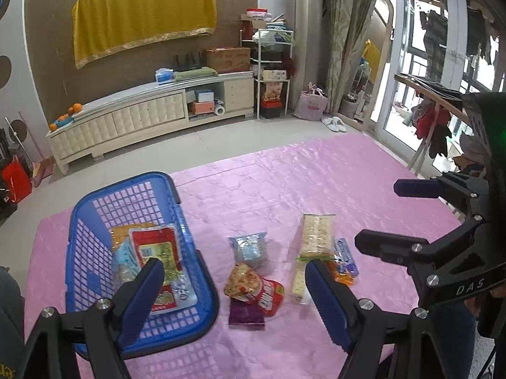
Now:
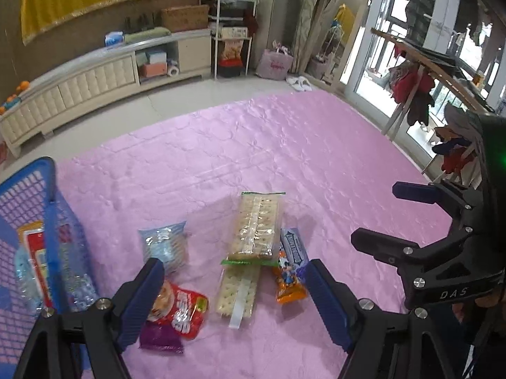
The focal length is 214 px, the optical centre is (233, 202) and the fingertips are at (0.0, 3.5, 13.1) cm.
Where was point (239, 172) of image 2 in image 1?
[300, 200]
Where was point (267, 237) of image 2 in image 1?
[326, 242]
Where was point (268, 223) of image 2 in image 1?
[325, 234]
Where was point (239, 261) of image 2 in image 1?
[308, 258]
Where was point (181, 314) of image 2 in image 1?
[266, 295]
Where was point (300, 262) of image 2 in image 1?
[348, 260]
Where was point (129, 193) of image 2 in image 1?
[215, 211]
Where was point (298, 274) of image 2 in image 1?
[347, 268]
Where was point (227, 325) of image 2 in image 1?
[299, 304]
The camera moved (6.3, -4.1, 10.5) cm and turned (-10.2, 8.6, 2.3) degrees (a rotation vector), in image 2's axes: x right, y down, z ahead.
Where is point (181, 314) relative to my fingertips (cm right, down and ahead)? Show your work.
Match in image 1: (266, 295)
Lens distortion: too large to triangulate
Depth ≈ 20.3 cm
Right of the camera ≈ -5.6 cm
Down from the camera ≈ 12.1 cm
Offset = (right, down, depth) - fingertips = (-5.6, 12.1, 20.3) - (0.0, 3.5, 13.1) = (-5.6, 8.6, 7.2) cm
Is that point where the fingertips would close? no
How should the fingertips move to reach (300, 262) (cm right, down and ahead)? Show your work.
Match in image 1: (348, 260)
Lens distortion: too large to triangulate
Depth ≈ 24.6 cm
Right of the camera ≈ 8.2 cm
Down from the camera ≈ 7.3 cm
Offset = (right, down, depth) - fingertips = (8.2, 7.3, 24.6) - (0.0, 3.5, 13.1) = (8.2, 3.8, 11.5) cm
Is that point where the fingertips would close? no
